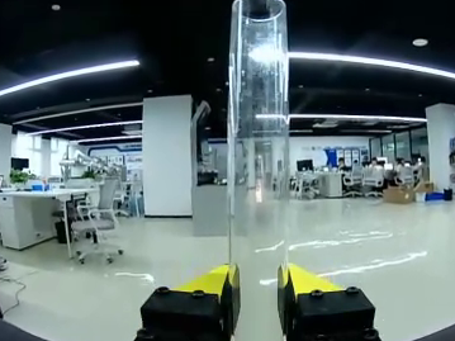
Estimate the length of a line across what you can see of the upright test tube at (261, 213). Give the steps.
Actual size ≈ 2.2 cm
Edge pixels: (230, 213), (291, 213)
Apparent size = 291 - 230 = 61 px
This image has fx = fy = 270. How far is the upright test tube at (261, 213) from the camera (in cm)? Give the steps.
Depth = focal length · actual size / apparent size = 270 · 2.2 / 61 = 9.7 cm
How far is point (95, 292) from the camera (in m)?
1.71
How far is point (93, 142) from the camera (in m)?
5.28
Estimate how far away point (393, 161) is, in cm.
568.3
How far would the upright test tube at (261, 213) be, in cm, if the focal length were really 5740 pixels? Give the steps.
Depth = focal length · actual size / apparent size = 5740 · 2.2 / 61 = 207.0 cm
